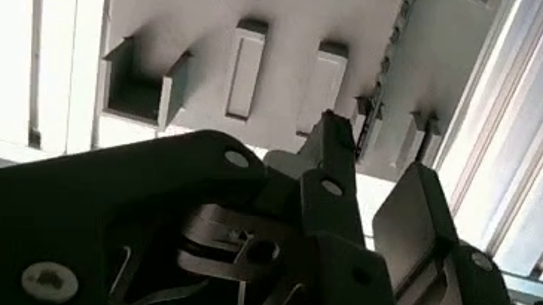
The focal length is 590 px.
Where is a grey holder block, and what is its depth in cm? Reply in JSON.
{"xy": [131, 97], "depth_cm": 33.8}
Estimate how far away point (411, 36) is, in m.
0.333
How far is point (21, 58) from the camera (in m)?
0.352
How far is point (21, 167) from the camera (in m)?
0.083
